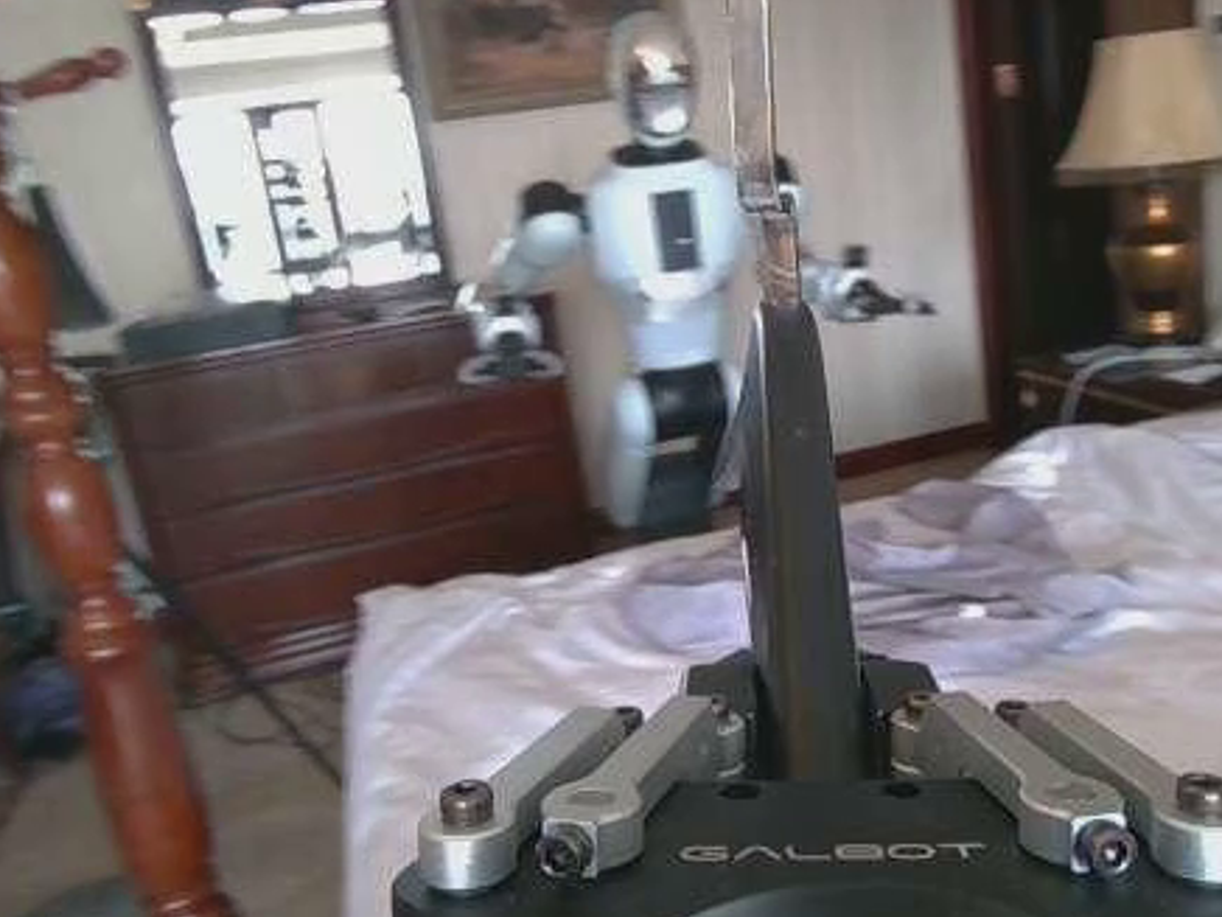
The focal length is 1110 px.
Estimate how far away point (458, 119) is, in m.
3.33
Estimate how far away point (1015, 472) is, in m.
1.91
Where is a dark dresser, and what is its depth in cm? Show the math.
Pixel: (315, 472)
Edges: (147, 531), (576, 450)
Apparent span = sqrt((576 - 147)^2 + (531 - 450)^2) = 437 px
Actual span ≈ 113.7 cm
Depth = focal length * actual span / apparent span = 1110 * 113.7 / 437 = 288.8 cm
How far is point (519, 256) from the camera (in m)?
2.00
